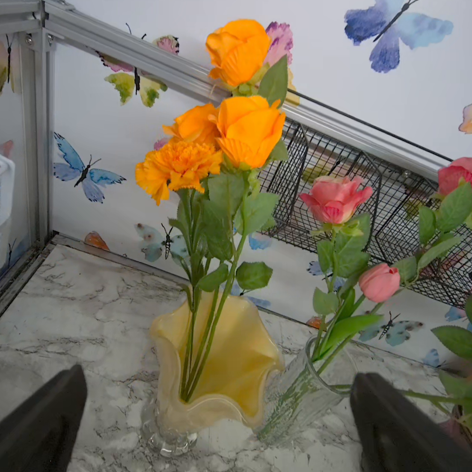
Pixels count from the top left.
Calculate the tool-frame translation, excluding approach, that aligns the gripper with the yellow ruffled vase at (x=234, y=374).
It's 0.020 m to the right and 0.211 m down in the gripper's frame.
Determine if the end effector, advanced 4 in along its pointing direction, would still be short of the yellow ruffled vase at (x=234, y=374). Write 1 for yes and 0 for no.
1
